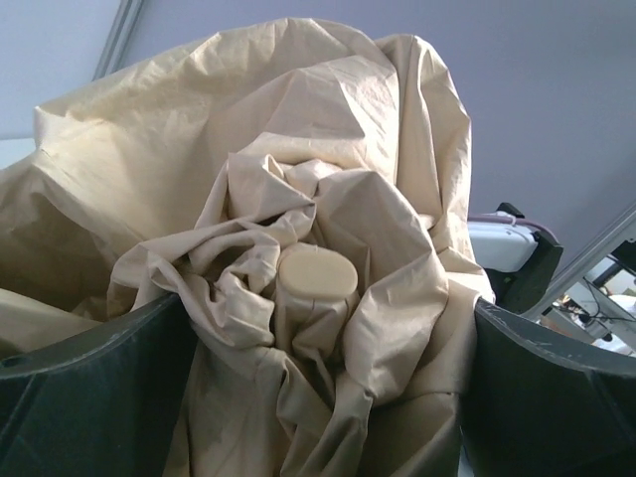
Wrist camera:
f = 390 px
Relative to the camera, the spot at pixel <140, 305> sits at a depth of 12.1 centimeters.
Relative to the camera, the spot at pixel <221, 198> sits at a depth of 13.3 centimeters.
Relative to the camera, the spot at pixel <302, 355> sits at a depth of 11.1 centimeters.
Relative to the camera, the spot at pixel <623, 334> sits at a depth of 86.8 centimeters.
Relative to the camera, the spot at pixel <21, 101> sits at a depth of 73.8 centimeters.
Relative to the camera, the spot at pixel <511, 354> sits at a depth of 8.7 centimeters.
